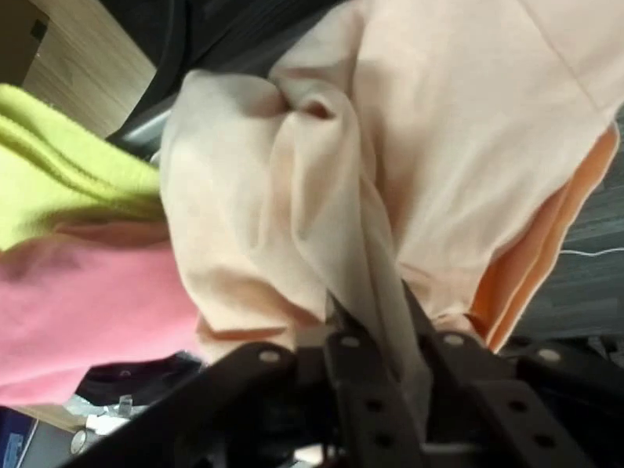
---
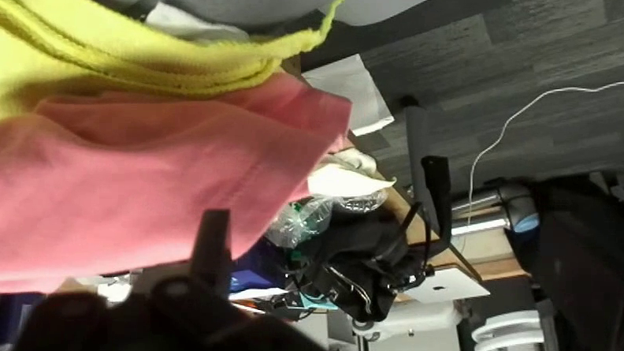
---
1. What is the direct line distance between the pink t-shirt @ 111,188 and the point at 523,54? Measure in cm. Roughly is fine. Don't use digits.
One hundred ninety-one centimetres.
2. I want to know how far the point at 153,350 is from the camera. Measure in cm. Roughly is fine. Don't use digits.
Eleven centimetres.
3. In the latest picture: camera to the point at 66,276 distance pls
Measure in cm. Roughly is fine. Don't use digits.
Twenty centimetres.
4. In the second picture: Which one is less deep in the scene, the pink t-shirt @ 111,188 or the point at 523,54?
The pink t-shirt @ 111,188.
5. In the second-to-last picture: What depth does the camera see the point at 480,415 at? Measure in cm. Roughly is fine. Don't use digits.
Ten centimetres.
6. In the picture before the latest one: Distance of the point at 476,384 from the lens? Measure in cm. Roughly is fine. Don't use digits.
Eleven centimetres.
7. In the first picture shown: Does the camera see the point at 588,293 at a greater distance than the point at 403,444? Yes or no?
Yes.
